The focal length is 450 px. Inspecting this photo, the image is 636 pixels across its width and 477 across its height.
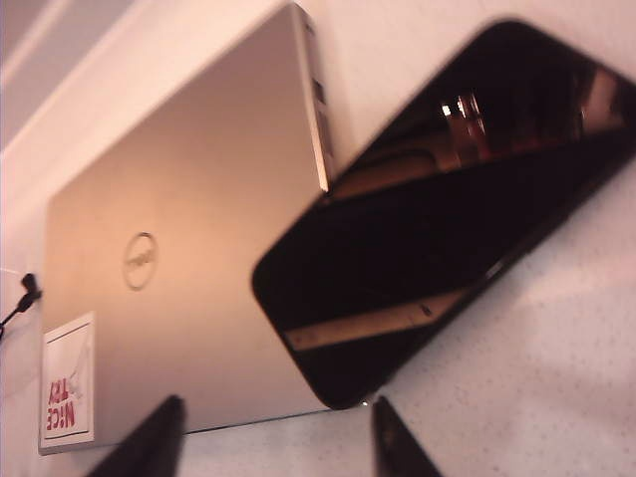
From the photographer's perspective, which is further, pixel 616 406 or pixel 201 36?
pixel 201 36

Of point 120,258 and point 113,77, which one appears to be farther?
point 113,77

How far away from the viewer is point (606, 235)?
0.161 meters

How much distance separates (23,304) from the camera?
465 mm

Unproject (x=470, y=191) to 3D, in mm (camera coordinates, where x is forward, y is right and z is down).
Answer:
(177, 60, -18)

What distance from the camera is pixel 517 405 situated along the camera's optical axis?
6.65 inches

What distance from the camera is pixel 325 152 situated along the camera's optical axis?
23.1 cm

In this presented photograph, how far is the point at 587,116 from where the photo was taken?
0.161m

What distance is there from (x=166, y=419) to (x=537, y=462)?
13.4 cm

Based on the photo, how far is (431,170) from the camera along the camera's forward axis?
0.611ft

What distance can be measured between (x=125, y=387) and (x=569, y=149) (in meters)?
0.288

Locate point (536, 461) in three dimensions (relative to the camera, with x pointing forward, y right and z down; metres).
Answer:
(0.162, 0.078, 0.080)

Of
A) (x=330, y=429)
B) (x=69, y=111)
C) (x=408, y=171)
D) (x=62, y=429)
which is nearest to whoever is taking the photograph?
(x=408, y=171)

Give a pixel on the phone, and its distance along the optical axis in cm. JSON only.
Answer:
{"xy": [448, 199], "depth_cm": 18.0}

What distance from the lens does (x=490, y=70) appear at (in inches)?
7.36

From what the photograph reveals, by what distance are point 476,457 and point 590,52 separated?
0.536ft

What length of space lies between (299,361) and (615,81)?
162mm

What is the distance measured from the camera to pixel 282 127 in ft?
0.811
